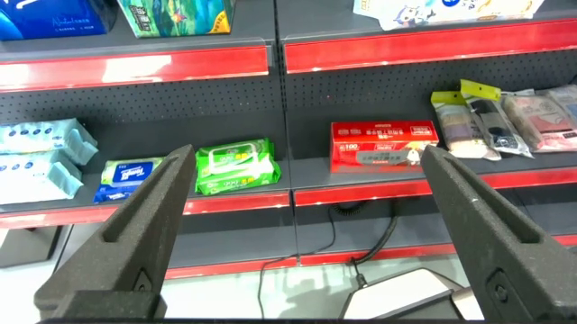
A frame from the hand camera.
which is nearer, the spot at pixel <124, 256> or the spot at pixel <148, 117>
spot at pixel <124, 256>
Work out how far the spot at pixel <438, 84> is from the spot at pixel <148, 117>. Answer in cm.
77.7
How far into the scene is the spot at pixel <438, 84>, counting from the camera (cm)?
76.7
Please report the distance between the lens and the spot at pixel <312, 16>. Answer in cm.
39.3
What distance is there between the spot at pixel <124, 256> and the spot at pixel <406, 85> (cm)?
80.4
